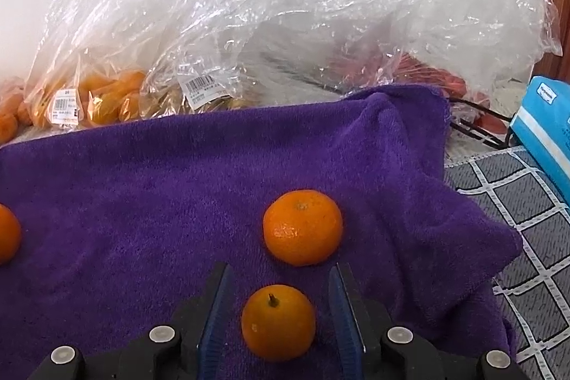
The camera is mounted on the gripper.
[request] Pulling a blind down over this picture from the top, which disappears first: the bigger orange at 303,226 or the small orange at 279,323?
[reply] the bigger orange
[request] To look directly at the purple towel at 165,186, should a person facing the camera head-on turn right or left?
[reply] right
